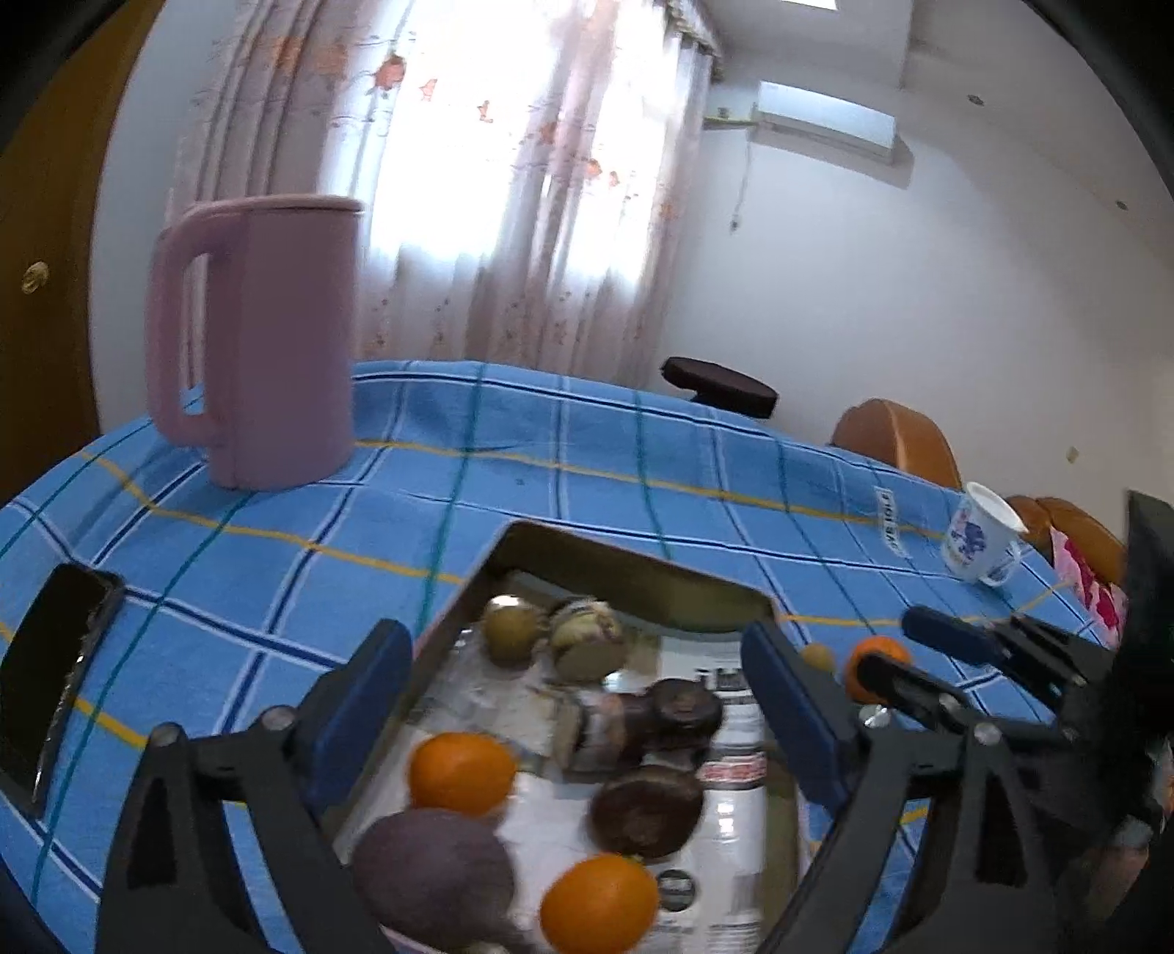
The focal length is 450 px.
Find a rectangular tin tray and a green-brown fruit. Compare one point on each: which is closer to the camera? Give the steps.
Rectangular tin tray: pixel (639, 580), depth ≈ 23.6 cm
Green-brown fruit: pixel (512, 633), depth ≈ 19.5 cm
Comparison: 19.5 < 23.6
Closer: green-brown fruit
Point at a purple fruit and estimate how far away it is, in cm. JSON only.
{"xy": [434, 874], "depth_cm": 7.8}
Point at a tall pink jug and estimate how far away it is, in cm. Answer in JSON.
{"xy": [257, 346], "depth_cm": 23.3}
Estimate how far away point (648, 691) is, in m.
0.184
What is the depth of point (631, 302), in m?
2.030
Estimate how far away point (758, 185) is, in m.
1.920
